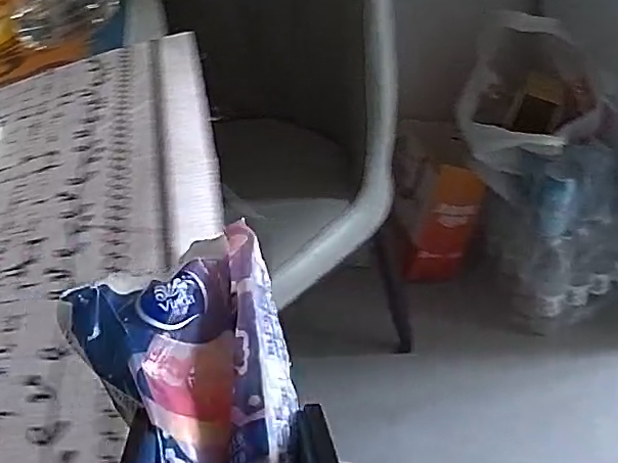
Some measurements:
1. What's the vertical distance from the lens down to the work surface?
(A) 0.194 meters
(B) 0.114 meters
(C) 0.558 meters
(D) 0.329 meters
A
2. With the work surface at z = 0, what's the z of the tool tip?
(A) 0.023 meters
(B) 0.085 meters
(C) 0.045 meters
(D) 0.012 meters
B
